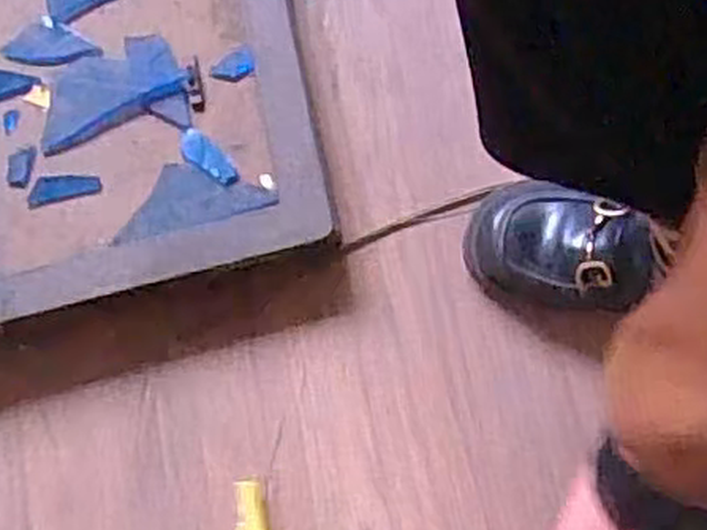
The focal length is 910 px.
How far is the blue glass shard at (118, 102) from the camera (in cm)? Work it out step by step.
Opposite edges: (44, 122), (197, 88)
Real size ~ 12.5 cm
Apparent size = sqrt((197 - 44)**2 + (122 - 88)**2) = 157 px
Distance from the camera = focal length * real size / apparent size = 910 * 12.5 / 157 = 72.5 cm
